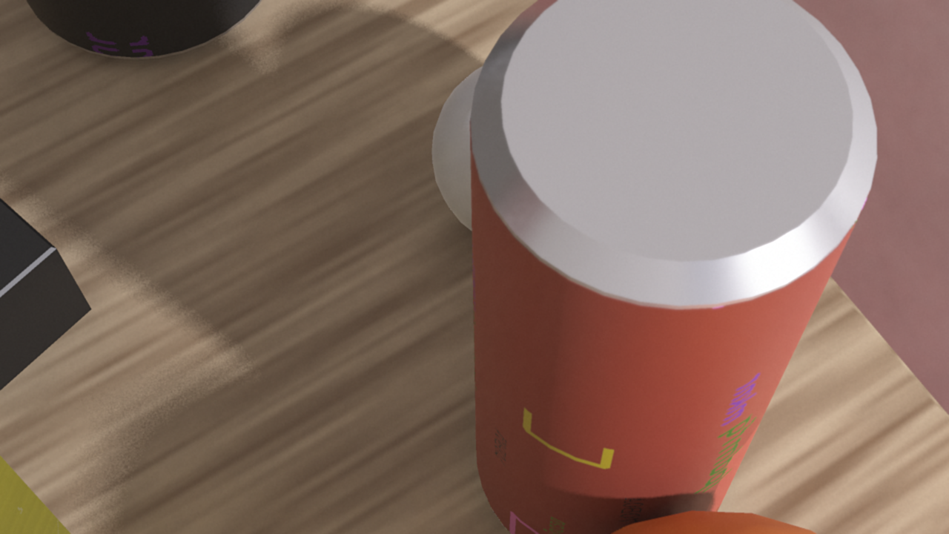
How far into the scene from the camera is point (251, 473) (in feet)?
0.98

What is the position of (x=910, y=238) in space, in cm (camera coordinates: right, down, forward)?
(23.5, -1.5, 76.4)

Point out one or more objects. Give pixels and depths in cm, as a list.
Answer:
- can (649, 245): 17.3 cm

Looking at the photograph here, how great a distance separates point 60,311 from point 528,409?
0.428 ft

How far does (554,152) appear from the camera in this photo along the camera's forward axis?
179 mm

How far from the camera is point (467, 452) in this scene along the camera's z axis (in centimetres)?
30.2

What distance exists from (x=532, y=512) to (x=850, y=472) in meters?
0.08

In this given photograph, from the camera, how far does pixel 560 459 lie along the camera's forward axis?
0.762 feet

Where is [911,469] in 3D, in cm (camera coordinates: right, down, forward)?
(9.2, 4.3, 30.0)

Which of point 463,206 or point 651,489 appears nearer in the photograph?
point 651,489

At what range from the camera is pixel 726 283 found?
173 mm

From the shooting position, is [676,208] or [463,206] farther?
[463,206]

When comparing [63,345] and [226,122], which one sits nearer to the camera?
[63,345]

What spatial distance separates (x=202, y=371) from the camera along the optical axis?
0.31m

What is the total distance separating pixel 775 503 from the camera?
11.67 inches

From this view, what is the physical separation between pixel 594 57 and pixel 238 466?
0.492ft

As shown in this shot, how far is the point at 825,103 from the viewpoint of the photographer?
7.16 inches
